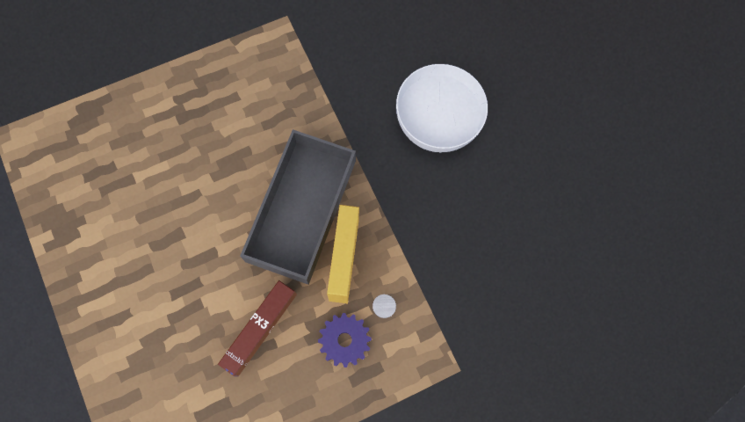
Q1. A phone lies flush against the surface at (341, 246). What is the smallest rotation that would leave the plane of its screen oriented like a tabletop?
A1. 0 degrees

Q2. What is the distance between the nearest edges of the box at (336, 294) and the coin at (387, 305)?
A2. 1in

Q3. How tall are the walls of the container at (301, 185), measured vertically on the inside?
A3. 1in

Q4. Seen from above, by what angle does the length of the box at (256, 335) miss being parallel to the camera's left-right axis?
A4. 56 degrees

